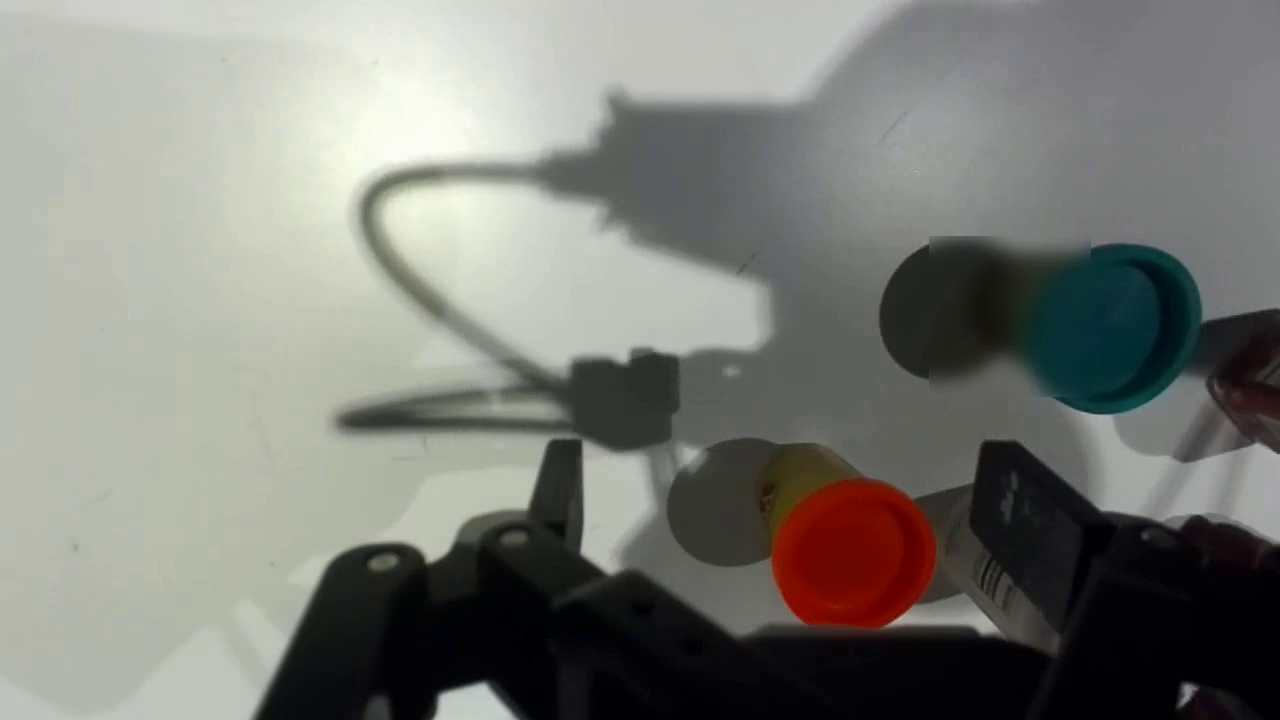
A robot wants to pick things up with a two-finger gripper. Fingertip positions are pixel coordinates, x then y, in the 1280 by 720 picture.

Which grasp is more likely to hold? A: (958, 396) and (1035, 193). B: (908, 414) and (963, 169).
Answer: A

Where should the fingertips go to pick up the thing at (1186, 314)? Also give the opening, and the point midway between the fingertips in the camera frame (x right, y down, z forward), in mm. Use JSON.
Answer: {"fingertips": [[1015, 414], [1105, 205]], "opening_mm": 73, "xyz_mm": [138, -17, 244]}

